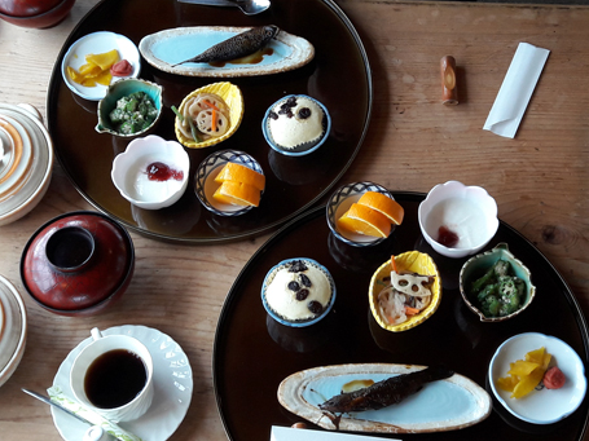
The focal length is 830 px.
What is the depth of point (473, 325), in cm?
83.6
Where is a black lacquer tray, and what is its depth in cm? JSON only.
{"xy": [365, 340], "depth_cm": 83.7}
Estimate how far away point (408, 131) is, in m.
0.936
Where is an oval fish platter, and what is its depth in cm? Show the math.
Location: (392, 418)
Opposite edges: (278, 392), (488, 408)
Size in pixels = sqrt((488 - 278)**2 + (408 - 392)**2) = 211 px
Real size ~ 20.3 cm
Distance = focal length * real size / size in pixels = 830 * 20.3 / 211 = 79.9 cm
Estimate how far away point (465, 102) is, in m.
0.943
